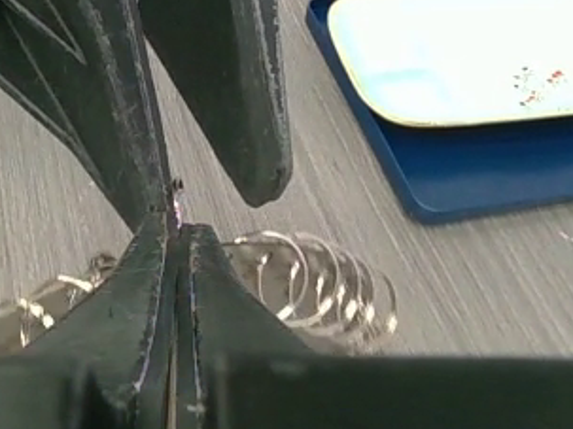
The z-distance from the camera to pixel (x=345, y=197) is 18.4 inches.
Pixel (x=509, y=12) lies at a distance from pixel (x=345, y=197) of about 8.5 inches.
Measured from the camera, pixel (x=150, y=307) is 3.8 inches away.
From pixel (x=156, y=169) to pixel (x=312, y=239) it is 11.9 inches.
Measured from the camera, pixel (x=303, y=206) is 18.1 inches away.
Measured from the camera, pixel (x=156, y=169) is 5.7 inches away.
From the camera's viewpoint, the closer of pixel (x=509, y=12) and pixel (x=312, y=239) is pixel (x=312, y=239).
